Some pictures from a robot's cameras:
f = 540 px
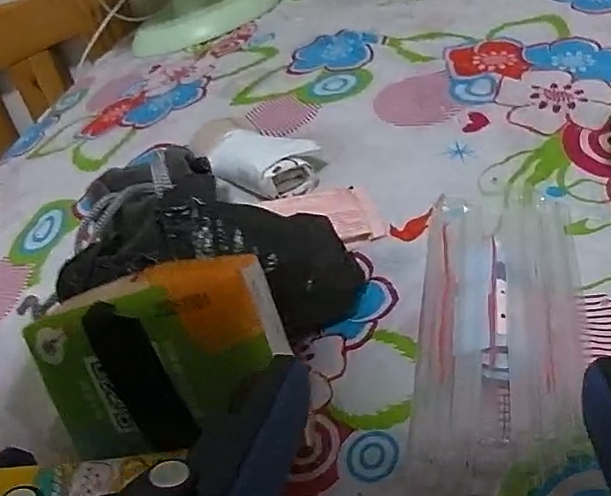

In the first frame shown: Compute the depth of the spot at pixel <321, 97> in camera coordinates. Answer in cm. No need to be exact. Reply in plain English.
The spot at pixel <321, 97> has a depth from the camera of 33 cm.
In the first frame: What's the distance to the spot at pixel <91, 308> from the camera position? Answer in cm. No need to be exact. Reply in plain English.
The camera sees the spot at pixel <91, 308> at a depth of 14 cm.
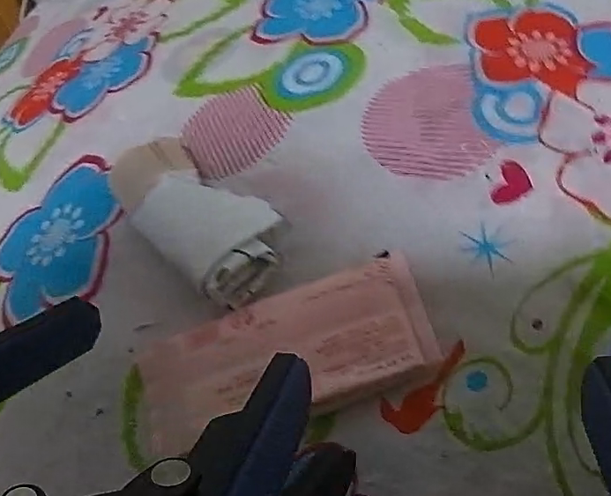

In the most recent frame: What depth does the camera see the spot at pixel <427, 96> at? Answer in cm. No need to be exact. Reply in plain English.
The camera is separated from the spot at pixel <427, 96> by 21 cm.
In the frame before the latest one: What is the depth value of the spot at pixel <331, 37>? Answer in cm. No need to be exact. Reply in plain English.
The camera's distance to the spot at pixel <331, 37> comes out to 41 cm.
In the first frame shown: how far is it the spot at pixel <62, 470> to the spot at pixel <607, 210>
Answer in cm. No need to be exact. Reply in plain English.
Between the spot at pixel <62, 470> and the spot at pixel <607, 210>, the distance is 21 cm.
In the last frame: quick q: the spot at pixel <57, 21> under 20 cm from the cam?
no
